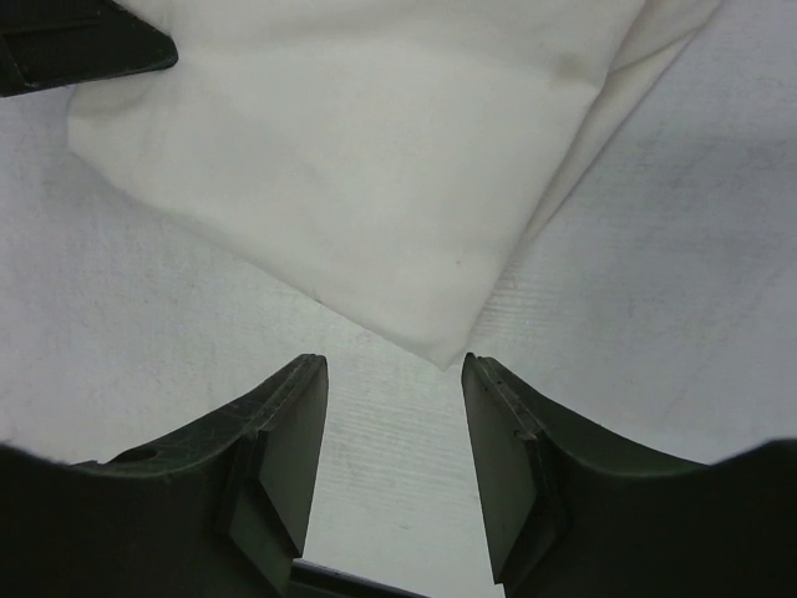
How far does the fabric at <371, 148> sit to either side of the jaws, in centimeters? left by 1.0
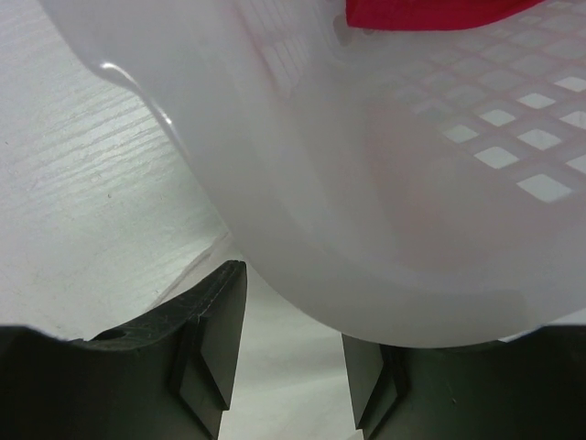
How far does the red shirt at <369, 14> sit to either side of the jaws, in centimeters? right by 3.0
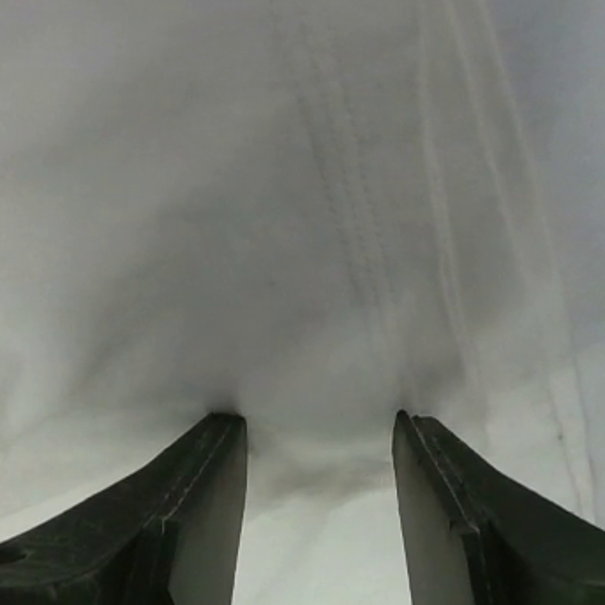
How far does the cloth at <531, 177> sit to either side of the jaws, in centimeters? right by 4.1
